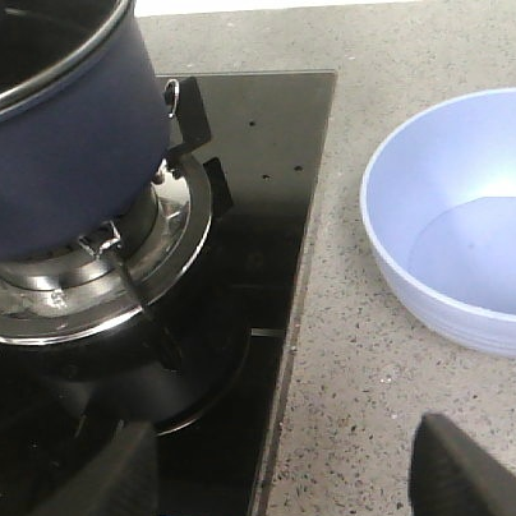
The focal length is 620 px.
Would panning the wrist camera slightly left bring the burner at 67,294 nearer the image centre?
Yes
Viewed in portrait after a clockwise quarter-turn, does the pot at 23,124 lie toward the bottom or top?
Top
